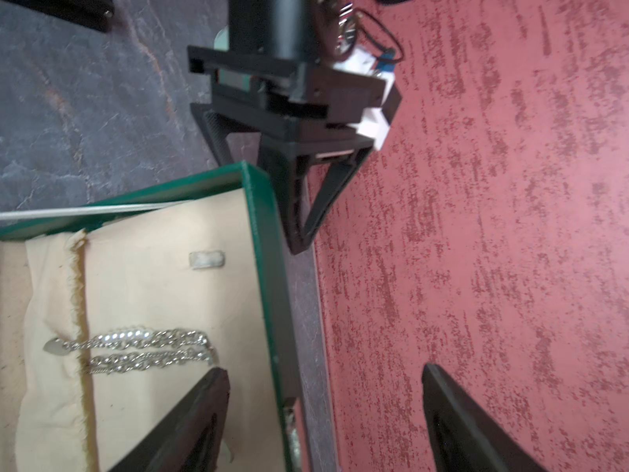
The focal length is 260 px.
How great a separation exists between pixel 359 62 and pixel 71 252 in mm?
209

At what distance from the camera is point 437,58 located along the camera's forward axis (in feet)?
1.308

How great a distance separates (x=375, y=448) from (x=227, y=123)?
1.768 ft

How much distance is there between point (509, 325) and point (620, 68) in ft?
1.008

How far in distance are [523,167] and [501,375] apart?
0.860ft

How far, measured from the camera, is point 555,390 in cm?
32.4

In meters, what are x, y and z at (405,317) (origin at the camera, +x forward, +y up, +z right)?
(0.433, -0.125, 0.151)

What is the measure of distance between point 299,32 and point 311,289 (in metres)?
0.402

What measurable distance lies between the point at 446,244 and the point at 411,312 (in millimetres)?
117

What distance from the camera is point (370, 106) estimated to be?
133 mm

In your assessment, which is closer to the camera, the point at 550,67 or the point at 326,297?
the point at 550,67

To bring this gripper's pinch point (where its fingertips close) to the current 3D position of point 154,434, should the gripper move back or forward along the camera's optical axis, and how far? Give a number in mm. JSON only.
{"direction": "back", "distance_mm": 30}

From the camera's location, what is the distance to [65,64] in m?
0.237

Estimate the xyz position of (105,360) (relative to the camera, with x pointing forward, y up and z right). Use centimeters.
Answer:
(15.7, -6.7, -12.1)

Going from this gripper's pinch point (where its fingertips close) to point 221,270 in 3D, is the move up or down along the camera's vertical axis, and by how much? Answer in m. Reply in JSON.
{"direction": "up", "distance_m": 0.032}

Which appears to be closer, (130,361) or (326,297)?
(130,361)

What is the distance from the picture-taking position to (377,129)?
0.656ft

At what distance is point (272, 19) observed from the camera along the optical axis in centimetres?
11.2

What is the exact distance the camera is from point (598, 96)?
0.967ft

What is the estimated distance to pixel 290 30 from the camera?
11.4 cm

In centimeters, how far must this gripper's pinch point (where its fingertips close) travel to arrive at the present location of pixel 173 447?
4.8

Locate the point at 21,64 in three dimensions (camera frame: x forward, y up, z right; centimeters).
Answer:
(21.5, 12.8, -23.5)

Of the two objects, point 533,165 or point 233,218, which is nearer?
point 233,218

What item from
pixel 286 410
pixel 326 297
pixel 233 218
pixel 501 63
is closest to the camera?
pixel 286 410

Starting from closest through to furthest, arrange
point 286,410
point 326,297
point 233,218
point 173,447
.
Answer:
point 173,447
point 286,410
point 233,218
point 326,297

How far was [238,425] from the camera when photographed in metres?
0.136

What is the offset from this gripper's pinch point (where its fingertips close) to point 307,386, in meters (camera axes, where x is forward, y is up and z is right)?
(0.339, -0.180, -0.014)
